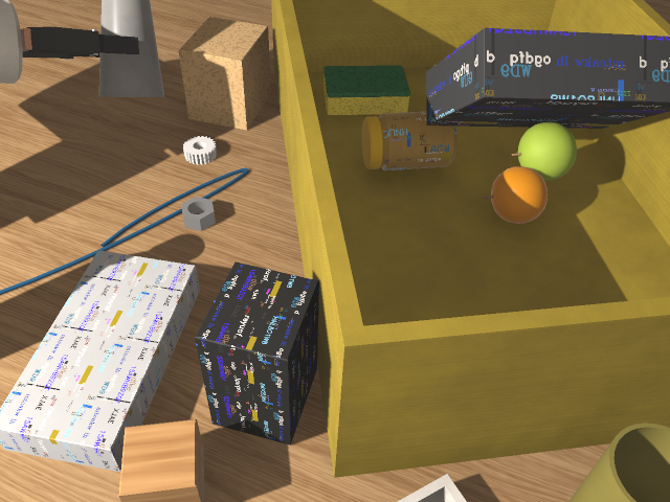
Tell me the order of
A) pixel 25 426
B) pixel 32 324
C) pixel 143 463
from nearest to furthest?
pixel 143 463 < pixel 25 426 < pixel 32 324

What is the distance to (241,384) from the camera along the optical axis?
1.494 feet

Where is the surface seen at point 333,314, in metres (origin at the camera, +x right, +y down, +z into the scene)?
(-0.001, 0.040, 0.406)

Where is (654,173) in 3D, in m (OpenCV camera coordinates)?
(0.345, -0.084, 0.686)

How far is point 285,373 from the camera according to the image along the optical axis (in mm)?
430

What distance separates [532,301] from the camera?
0.611m

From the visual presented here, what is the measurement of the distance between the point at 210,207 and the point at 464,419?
353mm

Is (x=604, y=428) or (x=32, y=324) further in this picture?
(x=32, y=324)

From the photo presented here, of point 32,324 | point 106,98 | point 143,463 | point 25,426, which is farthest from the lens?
point 106,98

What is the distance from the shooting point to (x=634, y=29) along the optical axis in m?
0.700

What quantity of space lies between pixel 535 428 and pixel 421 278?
0.196 metres

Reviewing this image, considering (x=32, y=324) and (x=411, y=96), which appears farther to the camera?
(x=411, y=96)

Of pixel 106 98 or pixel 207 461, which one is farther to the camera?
pixel 106 98

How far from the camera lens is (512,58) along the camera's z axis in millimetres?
550

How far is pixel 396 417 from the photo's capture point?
431mm

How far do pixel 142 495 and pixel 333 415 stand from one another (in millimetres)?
138

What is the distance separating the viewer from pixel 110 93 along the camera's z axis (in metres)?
0.682

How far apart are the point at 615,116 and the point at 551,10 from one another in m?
0.294

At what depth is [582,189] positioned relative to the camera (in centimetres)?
73.1

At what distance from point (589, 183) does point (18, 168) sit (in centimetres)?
65.9

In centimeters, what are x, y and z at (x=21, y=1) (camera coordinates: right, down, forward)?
(-50.2, -40.0, 101.8)

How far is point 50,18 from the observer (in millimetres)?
982

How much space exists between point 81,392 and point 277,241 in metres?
0.250
